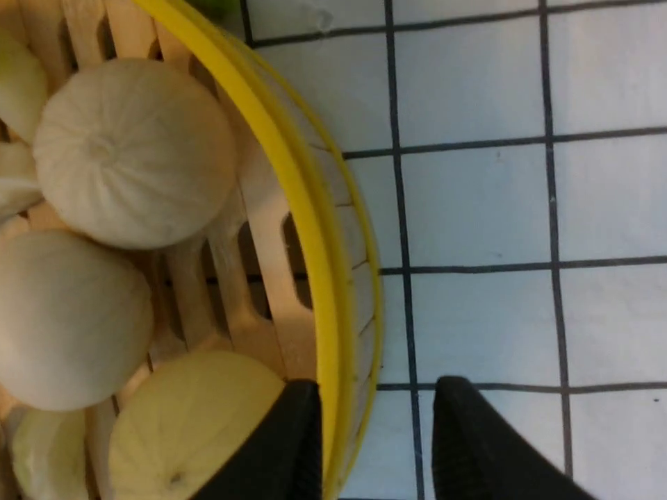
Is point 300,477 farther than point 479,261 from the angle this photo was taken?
No

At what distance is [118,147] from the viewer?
15.4 centimetres

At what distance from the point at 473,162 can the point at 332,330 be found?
0.271 feet

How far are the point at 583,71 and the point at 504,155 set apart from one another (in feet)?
0.111

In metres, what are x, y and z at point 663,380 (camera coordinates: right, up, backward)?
(0.100, -0.040, -0.189)

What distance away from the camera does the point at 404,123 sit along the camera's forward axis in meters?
0.202

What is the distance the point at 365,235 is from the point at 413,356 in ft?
0.150

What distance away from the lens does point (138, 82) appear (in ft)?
0.520

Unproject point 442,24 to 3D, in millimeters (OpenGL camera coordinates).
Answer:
(34, 70, -198)

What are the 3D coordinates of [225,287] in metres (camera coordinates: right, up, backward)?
(-0.032, -0.011, -0.188)

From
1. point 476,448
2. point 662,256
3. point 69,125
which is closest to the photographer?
point 476,448

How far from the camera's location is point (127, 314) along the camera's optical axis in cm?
17.1

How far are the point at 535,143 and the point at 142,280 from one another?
0.406 ft

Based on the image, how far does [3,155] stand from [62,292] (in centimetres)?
5.0

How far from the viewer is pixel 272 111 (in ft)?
0.493

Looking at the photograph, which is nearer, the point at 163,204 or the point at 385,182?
the point at 163,204

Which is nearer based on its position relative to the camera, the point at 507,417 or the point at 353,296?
the point at 353,296

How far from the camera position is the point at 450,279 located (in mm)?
202

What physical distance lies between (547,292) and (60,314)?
140mm

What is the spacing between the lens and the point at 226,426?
15.7 cm

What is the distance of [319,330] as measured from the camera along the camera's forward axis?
0.147 metres

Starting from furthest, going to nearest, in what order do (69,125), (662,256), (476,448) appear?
(662,256) > (69,125) > (476,448)

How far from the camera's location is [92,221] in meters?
0.162
